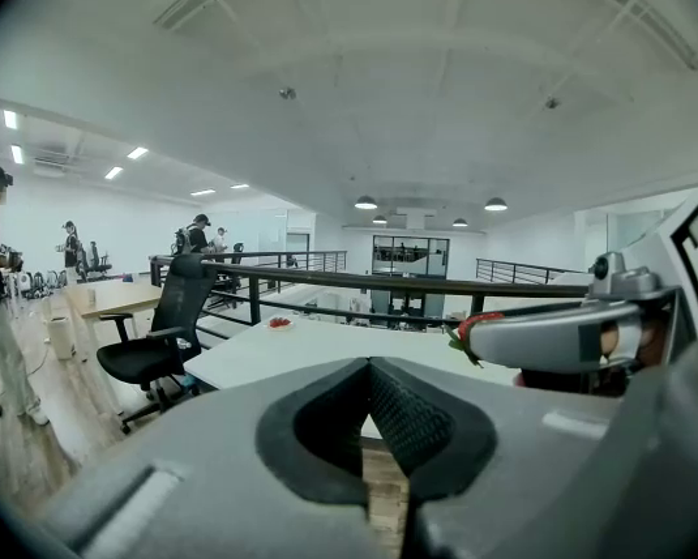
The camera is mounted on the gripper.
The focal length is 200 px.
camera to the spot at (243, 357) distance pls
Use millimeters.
Approximately 677 millimeters.
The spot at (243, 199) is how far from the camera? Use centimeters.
Approximately 583.9 centimeters.
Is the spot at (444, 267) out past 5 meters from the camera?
Yes.
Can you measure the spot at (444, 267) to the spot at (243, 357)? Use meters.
Approximately 7.922 meters.
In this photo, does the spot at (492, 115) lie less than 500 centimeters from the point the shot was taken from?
Yes.
